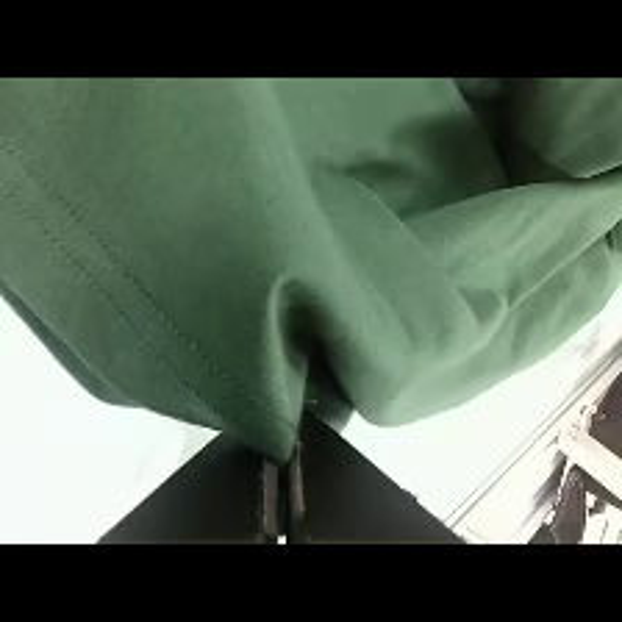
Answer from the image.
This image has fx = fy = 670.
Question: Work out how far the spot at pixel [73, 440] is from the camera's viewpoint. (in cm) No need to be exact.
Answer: Estimated at 21 cm.

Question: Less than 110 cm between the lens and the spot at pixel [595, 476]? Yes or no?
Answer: Yes.

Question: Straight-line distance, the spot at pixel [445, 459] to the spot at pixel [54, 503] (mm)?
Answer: My estimate is 293 mm.

